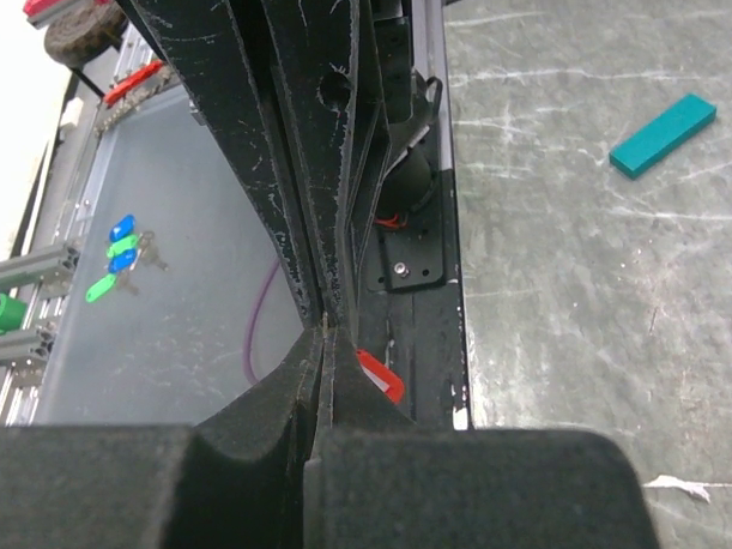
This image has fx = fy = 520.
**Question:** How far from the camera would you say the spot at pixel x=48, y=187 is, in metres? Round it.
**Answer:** 2.39 metres

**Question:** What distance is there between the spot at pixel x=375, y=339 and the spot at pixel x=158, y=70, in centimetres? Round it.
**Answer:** 62 centimetres

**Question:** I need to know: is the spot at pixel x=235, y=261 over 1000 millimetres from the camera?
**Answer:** no

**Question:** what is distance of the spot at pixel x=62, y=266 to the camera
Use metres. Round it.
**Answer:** 0.66 metres

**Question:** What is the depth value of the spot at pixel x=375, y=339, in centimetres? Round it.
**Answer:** 44 centimetres

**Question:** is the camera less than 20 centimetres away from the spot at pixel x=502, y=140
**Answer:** no

